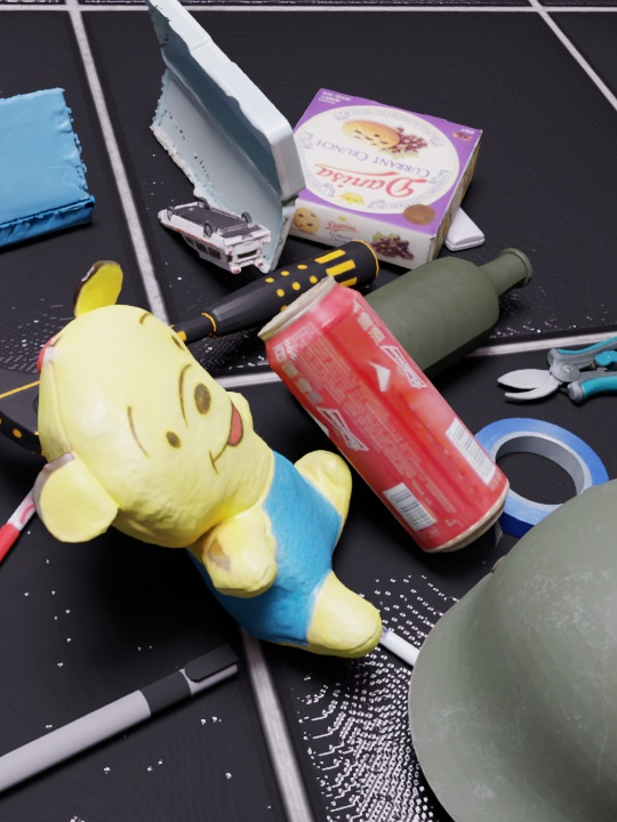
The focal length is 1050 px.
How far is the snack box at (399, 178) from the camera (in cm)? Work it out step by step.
Edges: (291, 231), (481, 233)
Physical size ≈ 15.3 cm
Size in the image = √((481 - 291)² + (233 - 231)²) = 190 px
Depth = focal length × physical size / size in the image = 1050 × 15.3 / 190 = 84.6 cm
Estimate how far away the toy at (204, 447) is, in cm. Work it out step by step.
Edges: (39, 354), (379, 644)
Physical size ≈ 23.1 cm
Size in the image = √((379 - 39)² + (644 - 354)²) = 447 px
Depth = focal length × physical size / size in the image = 1050 × 23.1 / 447 = 54.3 cm
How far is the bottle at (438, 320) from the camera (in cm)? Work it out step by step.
Edges: (396, 340), (525, 253)
Physical size ≈ 10.7 cm
Size in the image = √((525 - 396)² + (340 - 253)²) = 156 px
Depth = focal length × physical size / size in the image = 1050 × 10.7 / 156 = 72.0 cm
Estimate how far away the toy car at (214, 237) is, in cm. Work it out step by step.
Edges: (159, 211), (262, 263)
Physical size ≈ 8.4 cm
Size in the image = √((262 - 159)² + (263 - 211)²) = 115 px
Depth = focal length × physical size / size in the image = 1050 × 8.4 / 115 = 76.7 cm
